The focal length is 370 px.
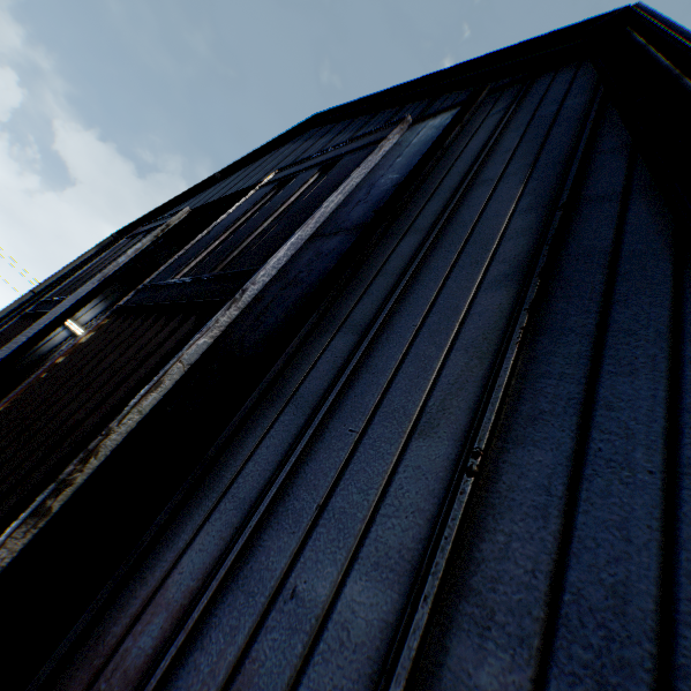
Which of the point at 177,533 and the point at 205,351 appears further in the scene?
the point at 205,351

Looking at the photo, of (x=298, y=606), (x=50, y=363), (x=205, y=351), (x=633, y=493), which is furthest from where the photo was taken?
(x=50, y=363)

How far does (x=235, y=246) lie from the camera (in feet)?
23.7

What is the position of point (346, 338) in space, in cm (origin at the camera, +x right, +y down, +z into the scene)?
(1, -7, 355)

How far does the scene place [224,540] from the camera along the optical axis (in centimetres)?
253

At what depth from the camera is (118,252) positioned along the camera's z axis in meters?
15.5

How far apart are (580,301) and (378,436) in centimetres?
169

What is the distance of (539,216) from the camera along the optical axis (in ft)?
11.4

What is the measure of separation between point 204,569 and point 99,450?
7.63 feet

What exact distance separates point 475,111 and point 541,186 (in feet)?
13.2

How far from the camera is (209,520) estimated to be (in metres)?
2.72

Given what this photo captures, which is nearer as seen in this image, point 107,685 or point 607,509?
point 607,509

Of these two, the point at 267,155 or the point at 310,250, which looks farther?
the point at 267,155

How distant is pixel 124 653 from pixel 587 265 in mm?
4055

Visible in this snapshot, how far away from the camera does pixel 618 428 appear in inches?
72.6

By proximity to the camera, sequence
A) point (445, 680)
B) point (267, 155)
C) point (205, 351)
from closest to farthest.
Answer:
point (445, 680)
point (205, 351)
point (267, 155)

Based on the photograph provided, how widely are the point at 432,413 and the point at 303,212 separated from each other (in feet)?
17.3

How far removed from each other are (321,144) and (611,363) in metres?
12.3

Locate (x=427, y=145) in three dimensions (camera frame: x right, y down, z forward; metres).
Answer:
(1.48, -3.60, 6.63)

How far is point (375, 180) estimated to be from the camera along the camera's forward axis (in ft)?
21.7

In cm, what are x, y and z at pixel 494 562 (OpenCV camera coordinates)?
(69, 101, 170)

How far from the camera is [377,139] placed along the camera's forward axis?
8.16 metres

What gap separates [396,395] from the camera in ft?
8.95
